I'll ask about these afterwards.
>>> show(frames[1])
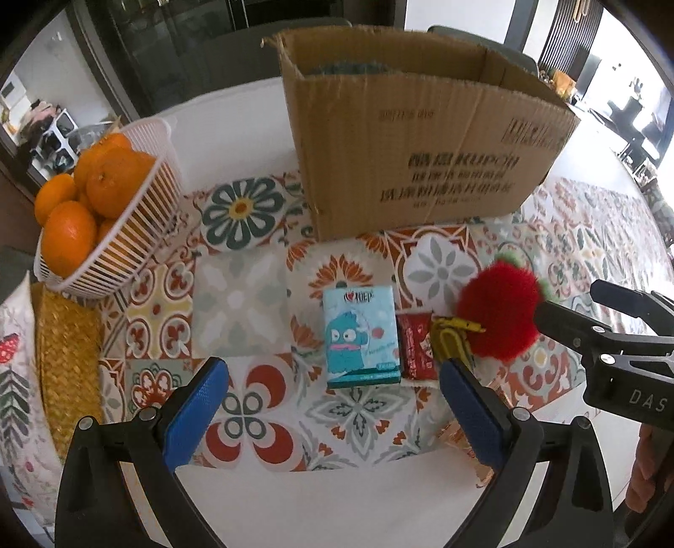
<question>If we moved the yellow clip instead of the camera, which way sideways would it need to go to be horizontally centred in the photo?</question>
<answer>Left</answer>
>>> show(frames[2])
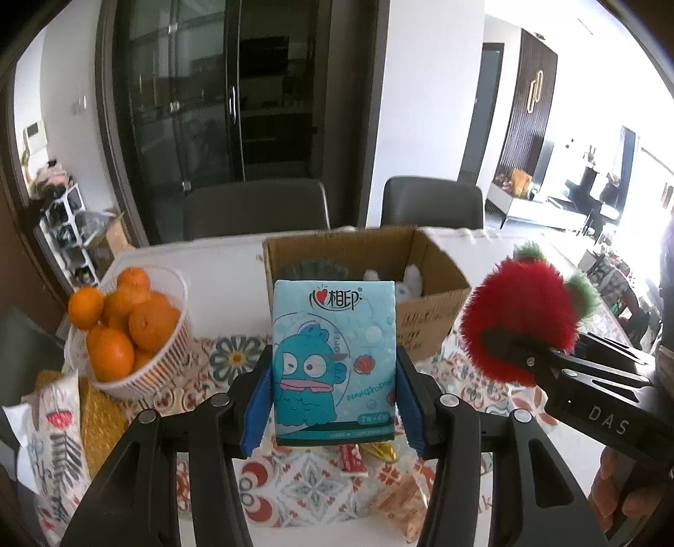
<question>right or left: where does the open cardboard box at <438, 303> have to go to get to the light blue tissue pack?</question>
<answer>Left</answer>
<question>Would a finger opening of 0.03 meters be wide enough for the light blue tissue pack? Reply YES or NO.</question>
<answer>NO</answer>
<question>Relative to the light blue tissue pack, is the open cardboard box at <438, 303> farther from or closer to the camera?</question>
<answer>Farther</answer>
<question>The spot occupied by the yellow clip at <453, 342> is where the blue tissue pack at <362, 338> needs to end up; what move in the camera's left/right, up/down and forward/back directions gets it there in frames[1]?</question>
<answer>Right by 0.069 meters, down by 0.006 meters, forward by 0.002 meters</answer>
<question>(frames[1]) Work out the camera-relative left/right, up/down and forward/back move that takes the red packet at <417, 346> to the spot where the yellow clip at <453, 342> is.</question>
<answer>Right by 0.027 meters, up by 0.003 meters, back by 0.005 meters</answer>
